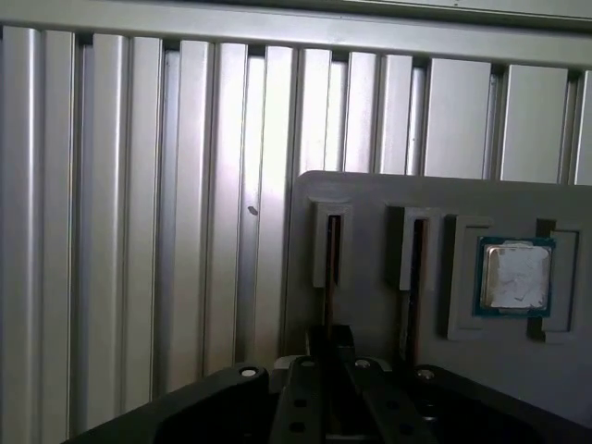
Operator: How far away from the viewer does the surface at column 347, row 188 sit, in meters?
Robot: 0.170 m
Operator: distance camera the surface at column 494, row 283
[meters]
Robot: 0.164 m
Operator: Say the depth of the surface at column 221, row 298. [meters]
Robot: 0.177 m
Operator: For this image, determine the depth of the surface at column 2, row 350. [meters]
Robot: 0.172 m
